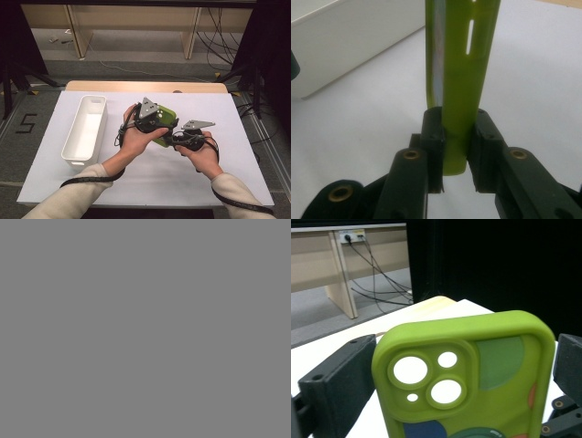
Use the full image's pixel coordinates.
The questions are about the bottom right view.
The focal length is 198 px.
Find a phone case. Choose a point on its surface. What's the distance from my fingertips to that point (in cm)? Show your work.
Where the fingertips would meet: at (467, 342), depth ≈ 11.4 cm
Phone case: at (463, 378), depth ≈ 8.1 cm
Forward = object depth − fingertip depth = 8.1 − 11.4 = -3.3 cm
Right of the fingertips ≈ -0.4 cm
Down from the fingertips ≈ 1.3 cm
Total distance = √(forward² + right² + down²) = √((-3.3)² + (-0.4)² + 1.3²) = 3.6 cm
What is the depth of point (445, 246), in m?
1.304
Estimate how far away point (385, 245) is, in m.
1.582
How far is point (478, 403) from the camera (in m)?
0.086
